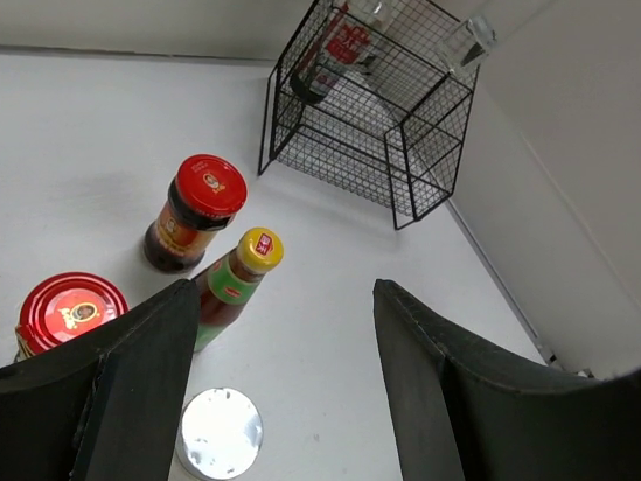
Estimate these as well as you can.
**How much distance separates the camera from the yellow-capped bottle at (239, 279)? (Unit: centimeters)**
34.7cm

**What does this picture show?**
A black gripper is held over a white surface with several jars and bottles on it and a black wire rack in the background.

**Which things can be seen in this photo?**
Two red-lidded jars, a bottle with a yellow cap, a round container with a whitish top, a black wire rack holding a bottle, a clear glass item, and black gripper fingers.

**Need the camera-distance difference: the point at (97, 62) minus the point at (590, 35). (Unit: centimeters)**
-12.8cm

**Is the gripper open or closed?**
It is open.

